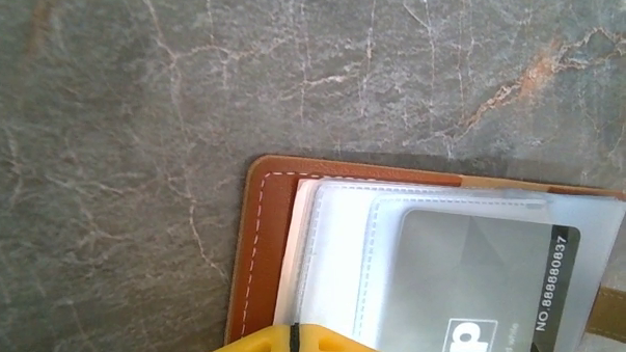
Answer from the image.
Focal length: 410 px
- fingertip distance (the grey credit card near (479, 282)) (centimetres): 5.4
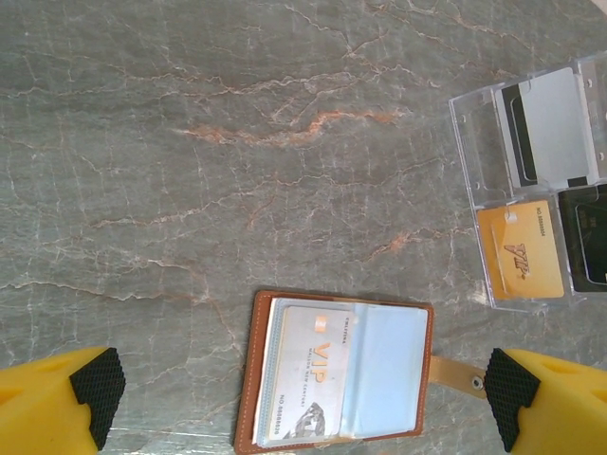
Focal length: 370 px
- fingertip distance (the pale VIP credit card near (315, 341)) (centimetres): 16.5
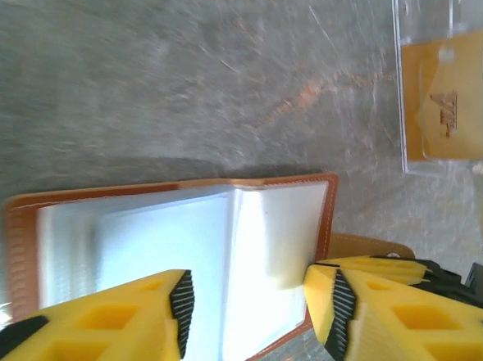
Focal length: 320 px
- fingertip distance (the gold card) (centimetres): 19.6
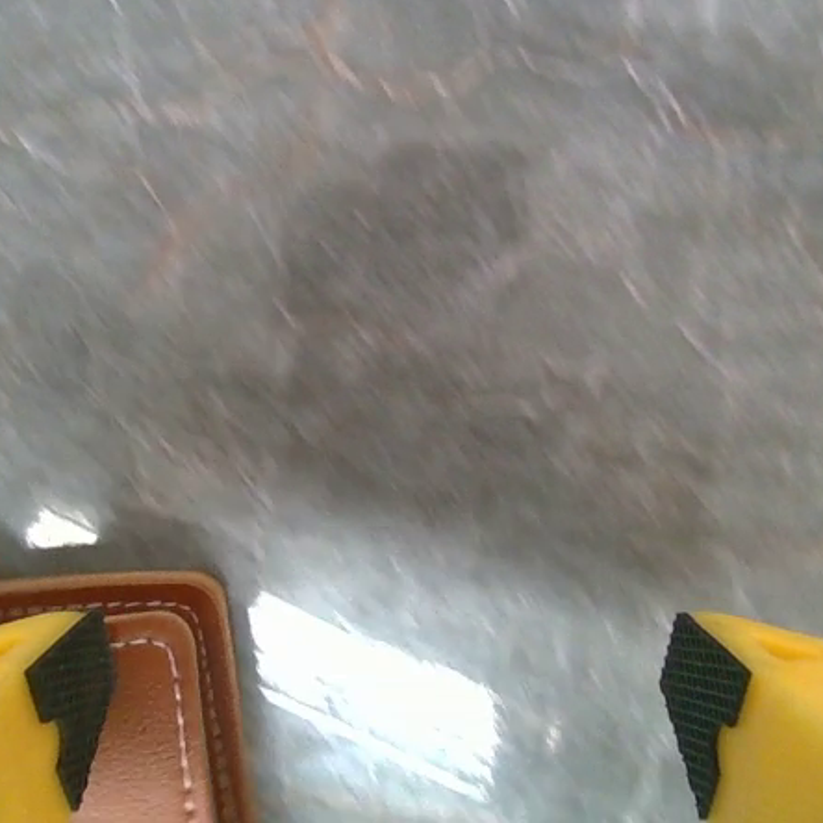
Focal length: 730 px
- fingertip distance (the brown bifold card holder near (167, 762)) (centimetres): 3.6
